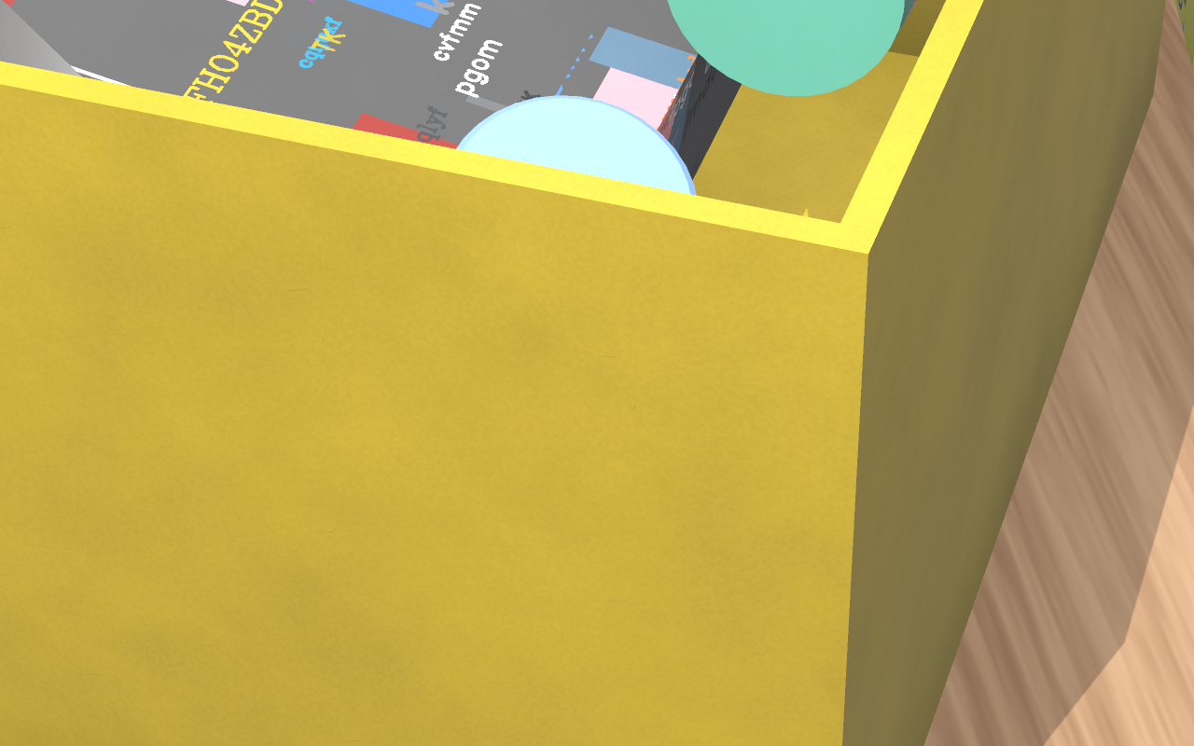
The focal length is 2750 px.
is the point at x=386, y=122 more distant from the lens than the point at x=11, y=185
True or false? True.
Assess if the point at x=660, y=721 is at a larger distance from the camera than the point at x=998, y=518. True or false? False.
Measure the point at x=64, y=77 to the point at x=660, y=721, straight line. 14 centimeters.
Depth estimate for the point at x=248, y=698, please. 48 centimeters.
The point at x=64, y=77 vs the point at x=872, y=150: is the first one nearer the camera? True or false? True.
